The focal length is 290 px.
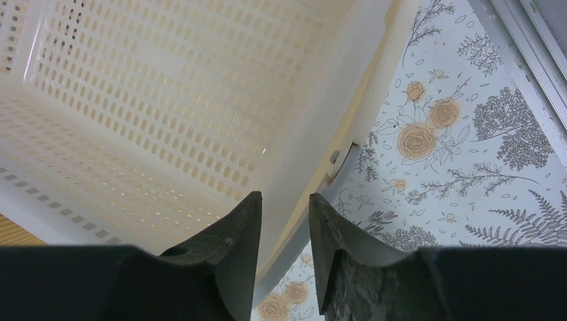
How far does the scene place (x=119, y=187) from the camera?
0.814 feet

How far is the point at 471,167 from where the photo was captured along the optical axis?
0.312 metres

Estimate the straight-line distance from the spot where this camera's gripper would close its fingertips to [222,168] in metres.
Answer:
0.129

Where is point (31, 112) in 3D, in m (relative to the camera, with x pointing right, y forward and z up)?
(-0.249, 0.279, 0.051)

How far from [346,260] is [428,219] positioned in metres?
0.303

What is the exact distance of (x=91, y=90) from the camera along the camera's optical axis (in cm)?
28.2

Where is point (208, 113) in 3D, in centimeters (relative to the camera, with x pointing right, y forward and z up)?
(-7.0, 26.1, 4.6)

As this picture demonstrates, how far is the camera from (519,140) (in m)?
0.299

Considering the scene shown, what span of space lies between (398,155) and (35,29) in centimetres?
39.7

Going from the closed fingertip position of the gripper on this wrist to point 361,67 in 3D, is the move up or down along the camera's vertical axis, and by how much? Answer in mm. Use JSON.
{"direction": "up", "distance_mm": 65}

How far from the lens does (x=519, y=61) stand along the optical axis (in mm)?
292

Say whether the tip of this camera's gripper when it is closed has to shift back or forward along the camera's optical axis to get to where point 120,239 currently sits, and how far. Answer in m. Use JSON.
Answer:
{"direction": "forward", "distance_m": 0.058}

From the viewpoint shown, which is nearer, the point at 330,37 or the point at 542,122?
the point at 330,37

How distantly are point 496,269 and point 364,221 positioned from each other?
32.4cm

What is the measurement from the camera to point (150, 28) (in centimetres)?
26.2

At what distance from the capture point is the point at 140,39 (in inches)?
10.46

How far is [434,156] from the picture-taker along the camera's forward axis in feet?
1.045

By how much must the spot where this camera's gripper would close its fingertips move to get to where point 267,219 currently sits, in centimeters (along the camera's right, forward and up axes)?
(-1.0, 0.9, -1.2)

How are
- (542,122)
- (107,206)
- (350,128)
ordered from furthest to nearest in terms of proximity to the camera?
(542,122) > (107,206) > (350,128)

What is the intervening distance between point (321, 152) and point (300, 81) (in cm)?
11.1

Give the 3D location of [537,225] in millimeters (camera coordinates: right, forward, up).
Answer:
(268, 305, -65)

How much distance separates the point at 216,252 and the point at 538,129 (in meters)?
0.359

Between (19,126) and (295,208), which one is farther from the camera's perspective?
(19,126)

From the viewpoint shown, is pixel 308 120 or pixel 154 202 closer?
pixel 308 120

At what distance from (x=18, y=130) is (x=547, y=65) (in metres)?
0.507

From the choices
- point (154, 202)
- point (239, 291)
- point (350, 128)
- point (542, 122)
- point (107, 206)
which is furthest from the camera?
point (542, 122)

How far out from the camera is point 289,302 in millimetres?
377
